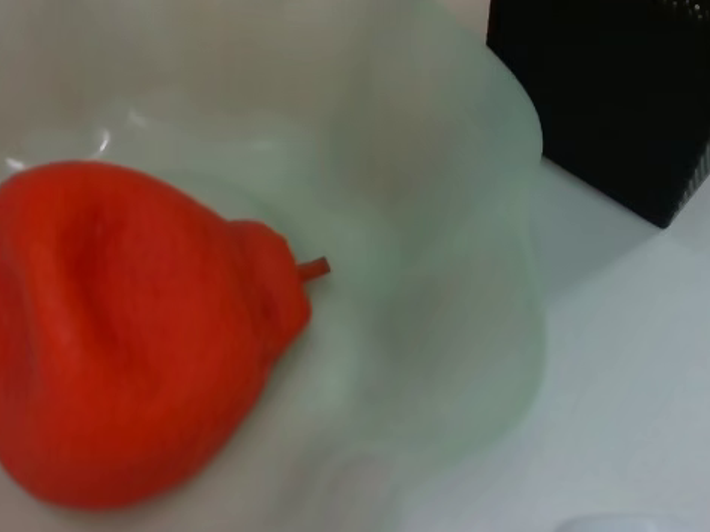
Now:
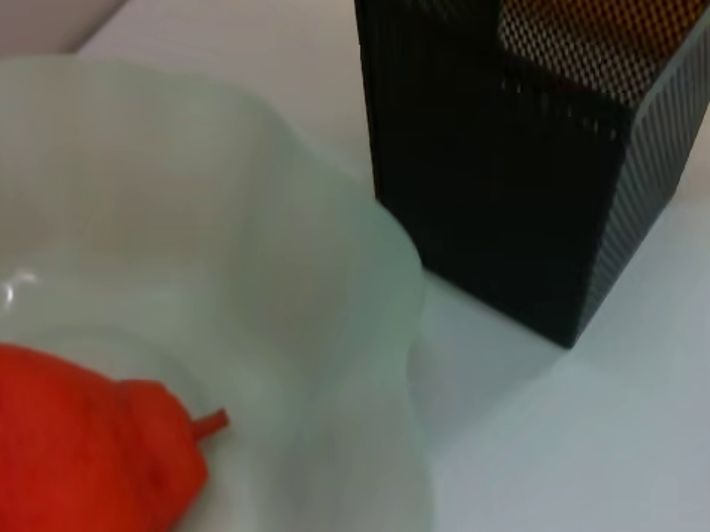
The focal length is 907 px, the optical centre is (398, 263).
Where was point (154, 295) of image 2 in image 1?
[255, 148]
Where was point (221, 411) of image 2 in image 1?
[323, 259]
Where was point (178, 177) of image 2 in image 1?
[290, 29]
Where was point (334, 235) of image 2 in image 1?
[449, 91]
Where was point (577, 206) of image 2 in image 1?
[707, 70]
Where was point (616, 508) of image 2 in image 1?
[700, 381]
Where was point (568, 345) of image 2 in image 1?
[663, 226]
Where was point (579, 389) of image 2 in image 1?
[670, 268]
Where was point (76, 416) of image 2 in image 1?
[198, 241]
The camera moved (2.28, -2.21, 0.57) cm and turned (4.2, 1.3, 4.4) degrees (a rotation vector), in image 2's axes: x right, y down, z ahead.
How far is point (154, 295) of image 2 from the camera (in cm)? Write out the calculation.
Match in image 1: (255, 148)
Lens distortion: small
Corrected for the turn = (255, 148) rotated by (-4.2, -1.3, -4.4) degrees = (229, 227)
Disparity in x = 229 - 154 = 75 px
Pixels from centre = 229 - 398 = -169 px
Depth = (focal length * move right - pixels from centre * move ahead) / disparity = (907 * 2.28 - (-169) * 0.57) / 75 = (2067.96 - (-96.33)) / 75 = 2164.29 / 75 = 28.9 cm
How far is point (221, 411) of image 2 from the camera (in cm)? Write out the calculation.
Match in image 1: (323, 259)
Lens distortion: small
Corrected for the turn = (323, 259) rotated by (-4.2, -1.3, -4.4) degrees = (304, 332)
Disparity in x = 304 - 221 = 83 px
Pixels from centre = 304 - 398 = -94 px
Depth = (focal length * move right - pixels from centre * move ahead) / disparity = (907 * 2.28 - (-94) * 0.57) / 83 = (2067.96 - (-53.58)) / 83 = 2121.54 / 83 = 25.6 cm
